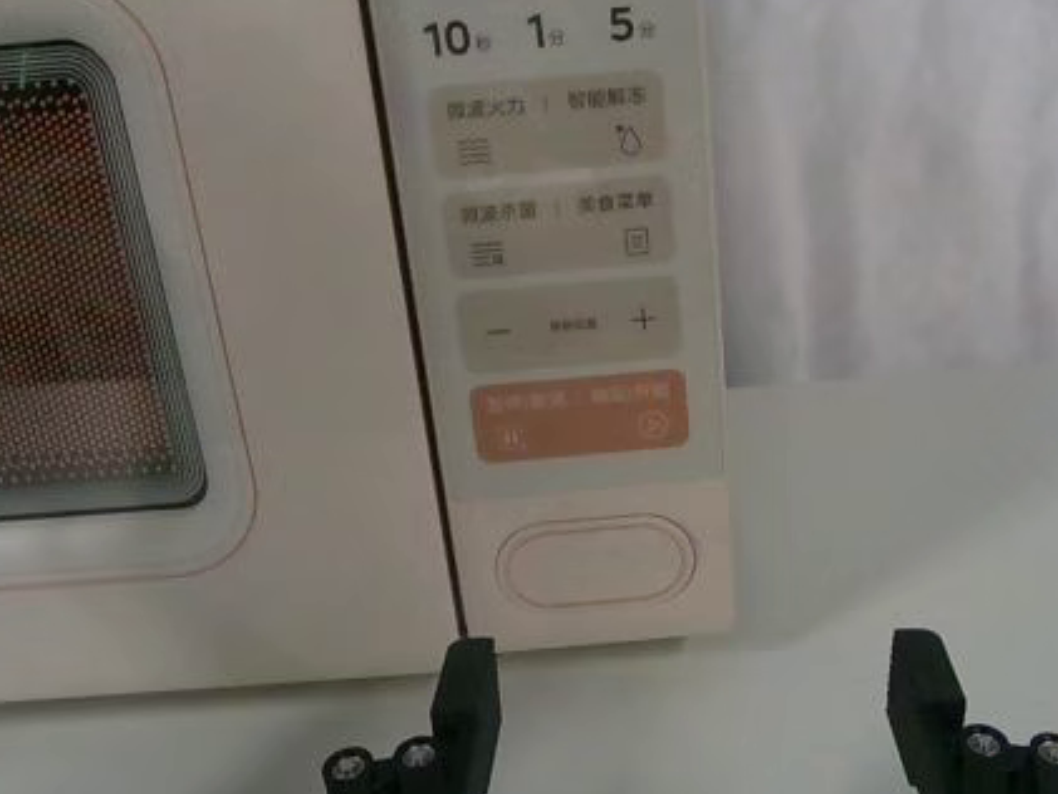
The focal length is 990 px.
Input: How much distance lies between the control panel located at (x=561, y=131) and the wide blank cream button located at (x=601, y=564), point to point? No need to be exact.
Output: It's about 123 millimetres.
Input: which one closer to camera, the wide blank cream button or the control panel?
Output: That's the control panel.
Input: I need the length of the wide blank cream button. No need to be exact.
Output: Around 58 millimetres, longest side.
